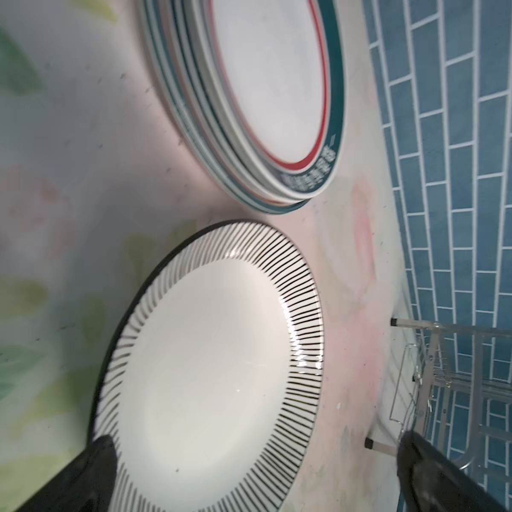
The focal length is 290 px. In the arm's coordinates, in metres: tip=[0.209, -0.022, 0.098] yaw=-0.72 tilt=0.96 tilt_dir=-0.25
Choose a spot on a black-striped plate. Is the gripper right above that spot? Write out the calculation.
Black-striped plate: at (210, 367)
Going straight down, the gripper lands at: (119, 366)
Error right in the image ~ 0.066 m
Error up in the image ~ -0.022 m
Image right, in the arm's axes = (cos(yaw), sin(yaw)) = (cos(-0.72), sin(-0.72)) = (0.752, -0.659)
Image up, in the arm's axes = (-sin(yaw), cos(yaw)) = (0.659, 0.752)
Move = error right * image right + error up * image up = 0.066 * (0.752, -0.659) + (-0.022) * (0.659, 0.752) = (0.035, -0.060) m
New position = tip + move = (0.209, -0.022) + (0.035, -0.060) = (0.244, -0.082) m
Length of the move = sqrt(0.035**2 + (-0.060)**2) = 0.069 m
Lined up (within 0.02 m)? 0.069 >= 0.02, so no
